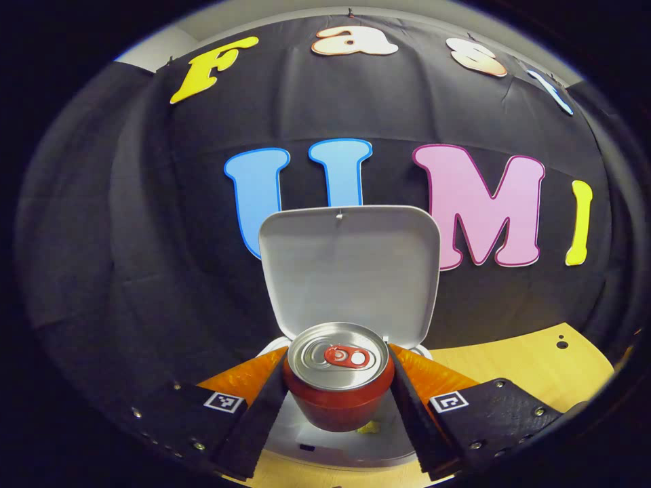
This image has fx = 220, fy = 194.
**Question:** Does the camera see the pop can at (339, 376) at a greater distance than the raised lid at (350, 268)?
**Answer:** no

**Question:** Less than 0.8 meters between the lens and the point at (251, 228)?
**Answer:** yes

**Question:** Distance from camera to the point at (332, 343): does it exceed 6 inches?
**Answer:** no

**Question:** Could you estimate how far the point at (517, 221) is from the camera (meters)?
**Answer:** Looks like 0.368 meters.

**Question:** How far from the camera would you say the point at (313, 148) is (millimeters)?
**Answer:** The depth is 426 millimeters.

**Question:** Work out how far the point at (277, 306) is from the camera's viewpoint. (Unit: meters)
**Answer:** About 0.263 meters.

